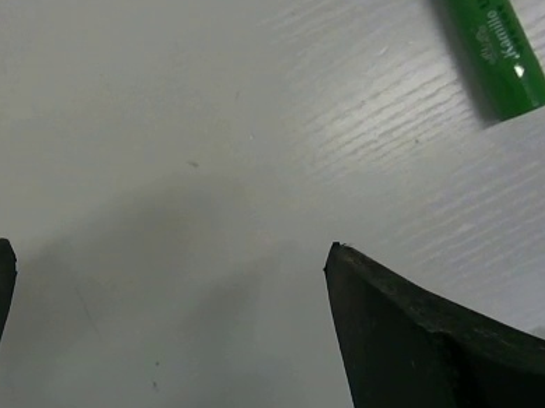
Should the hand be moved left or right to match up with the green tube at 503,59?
right
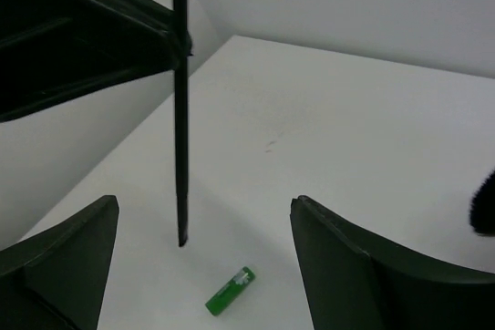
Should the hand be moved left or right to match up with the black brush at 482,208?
right
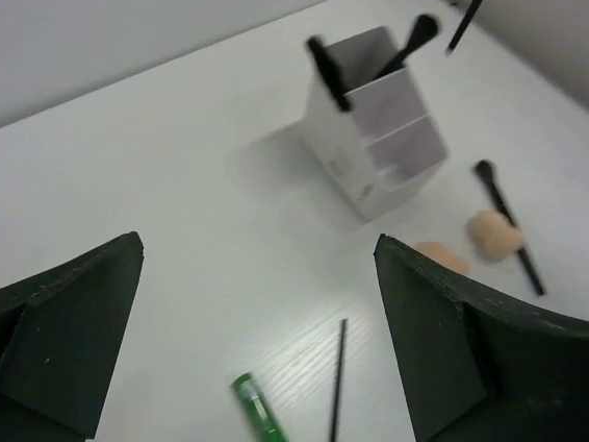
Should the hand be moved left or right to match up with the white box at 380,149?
right
